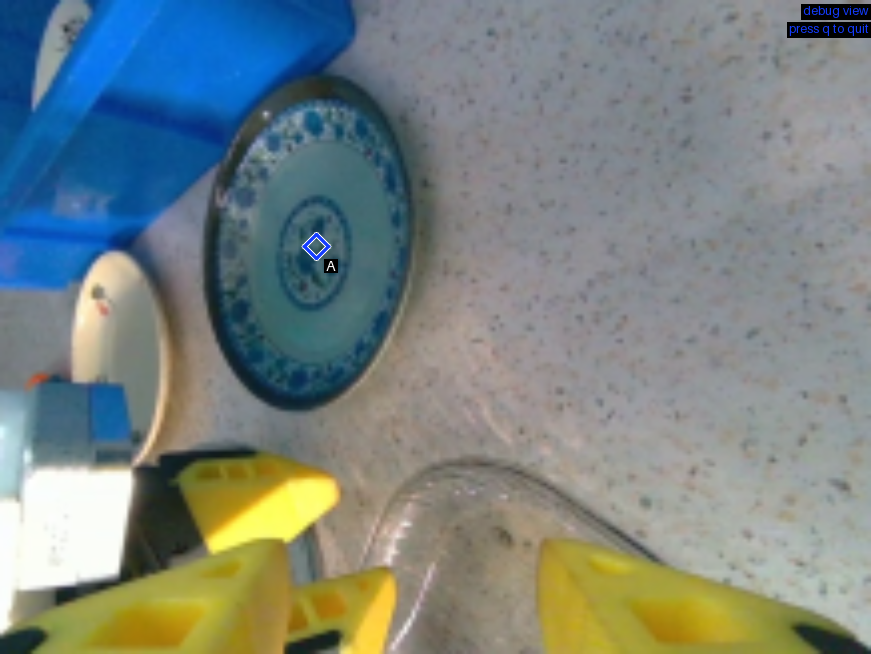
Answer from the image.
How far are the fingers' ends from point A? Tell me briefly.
20.2 centimetres away.

